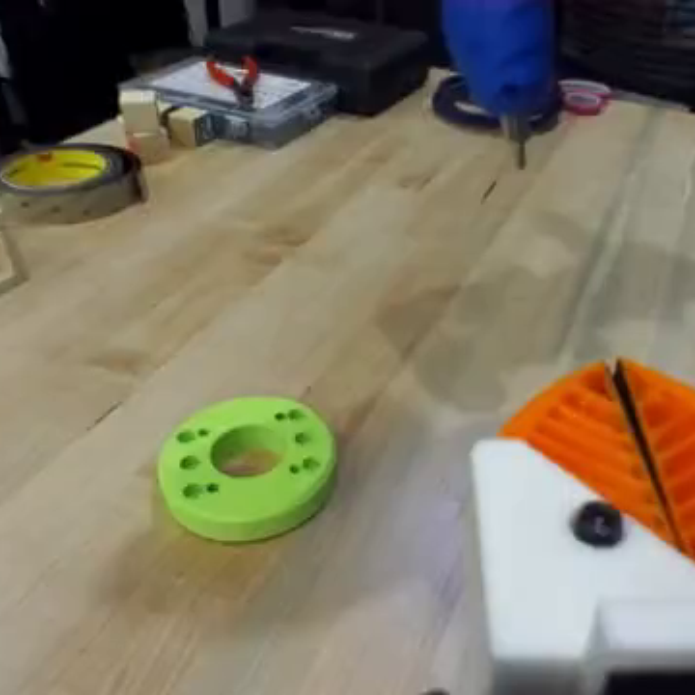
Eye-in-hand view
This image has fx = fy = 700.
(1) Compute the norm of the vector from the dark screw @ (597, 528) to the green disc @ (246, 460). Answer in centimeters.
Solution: 28.1 cm
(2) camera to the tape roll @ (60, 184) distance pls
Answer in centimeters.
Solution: 60.3 cm
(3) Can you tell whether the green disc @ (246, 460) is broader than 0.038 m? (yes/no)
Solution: Yes
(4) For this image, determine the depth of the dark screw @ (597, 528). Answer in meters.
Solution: 0.133 m
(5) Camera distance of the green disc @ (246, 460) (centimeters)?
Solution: 37.8 cm
